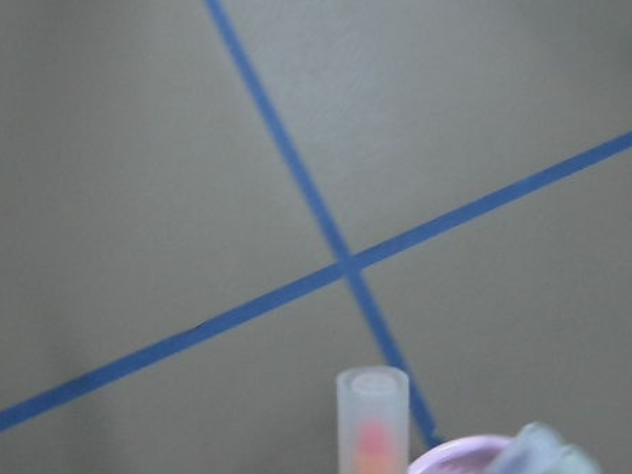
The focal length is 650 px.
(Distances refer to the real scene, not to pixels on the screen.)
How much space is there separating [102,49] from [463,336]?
29.9 cm

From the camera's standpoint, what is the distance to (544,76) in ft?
1.436

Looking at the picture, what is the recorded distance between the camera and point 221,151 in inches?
16.11

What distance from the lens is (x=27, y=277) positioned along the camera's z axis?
37.6 centimetres

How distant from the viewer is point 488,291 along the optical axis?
0.380 m

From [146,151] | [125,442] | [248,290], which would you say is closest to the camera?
[125,442]

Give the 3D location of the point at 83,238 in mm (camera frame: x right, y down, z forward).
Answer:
(-137, 1, 386)

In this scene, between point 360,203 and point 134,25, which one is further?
point 134,25

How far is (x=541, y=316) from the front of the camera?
37.6 cm

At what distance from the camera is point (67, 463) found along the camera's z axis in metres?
0.341

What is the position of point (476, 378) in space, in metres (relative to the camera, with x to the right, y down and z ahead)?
(0.089, 0.078, 0.362)

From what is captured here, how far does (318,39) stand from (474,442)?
27.6 centimetres

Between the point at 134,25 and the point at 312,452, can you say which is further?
the point at 134,25

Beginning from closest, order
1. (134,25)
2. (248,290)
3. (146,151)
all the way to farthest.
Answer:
(248,290) < (146,151) < (134,25)

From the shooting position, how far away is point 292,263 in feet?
1.259

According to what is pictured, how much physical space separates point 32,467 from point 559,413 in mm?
279

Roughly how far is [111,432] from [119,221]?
0.395 ft

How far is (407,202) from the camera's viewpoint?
0.400 meters

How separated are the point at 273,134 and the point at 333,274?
0.101 metres

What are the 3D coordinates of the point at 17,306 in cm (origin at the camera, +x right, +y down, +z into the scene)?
(-16.8, 3.9, 37.0)

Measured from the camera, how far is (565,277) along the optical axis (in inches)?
15.16

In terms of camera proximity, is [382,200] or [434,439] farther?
[382,200]

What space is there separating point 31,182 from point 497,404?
0.992 feet
